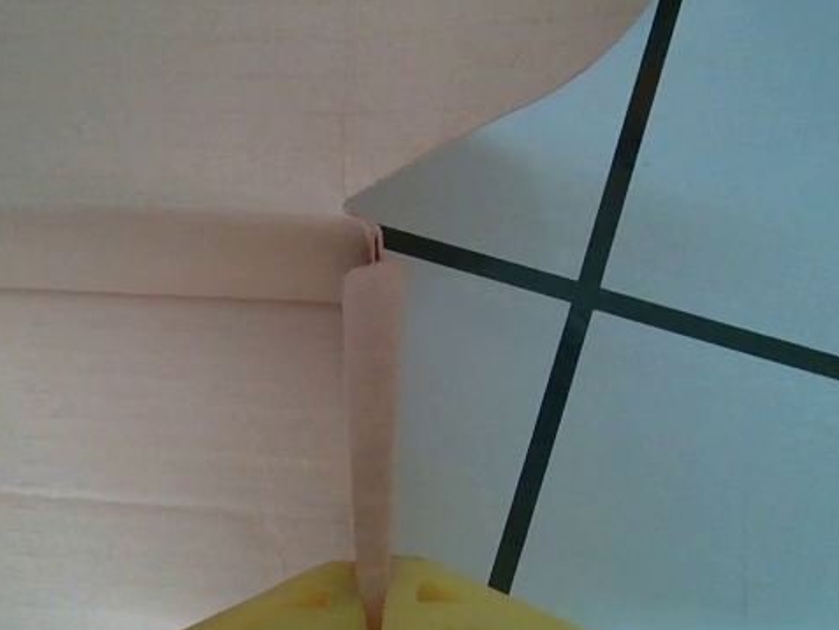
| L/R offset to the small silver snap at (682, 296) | No small silver snap in view. |
